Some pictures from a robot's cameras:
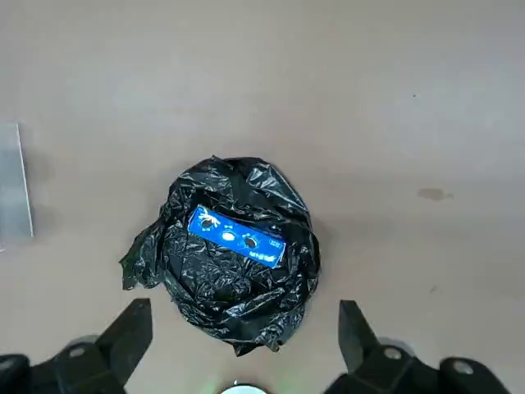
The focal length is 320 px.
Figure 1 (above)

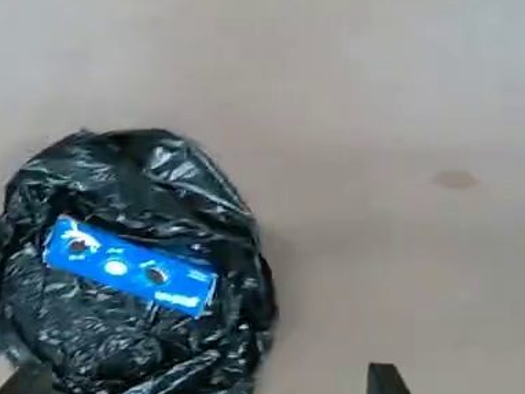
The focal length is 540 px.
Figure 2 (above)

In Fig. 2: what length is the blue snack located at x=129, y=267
18.2 centimeters
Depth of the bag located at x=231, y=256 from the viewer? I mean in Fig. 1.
64.9 centimeters
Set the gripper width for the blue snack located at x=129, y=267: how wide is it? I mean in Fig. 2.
5.2 centimeters
